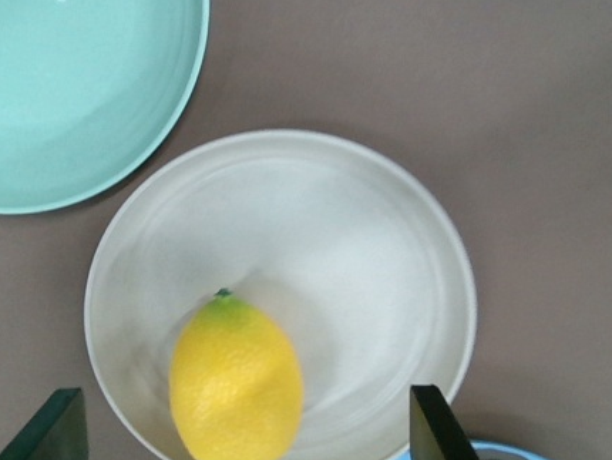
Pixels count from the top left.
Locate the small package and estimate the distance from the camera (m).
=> no small package in view
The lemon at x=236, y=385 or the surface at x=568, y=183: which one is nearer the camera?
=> lemon at x=236, y=385
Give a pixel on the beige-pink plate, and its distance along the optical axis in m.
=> x=367, y=235, 0.285 metres
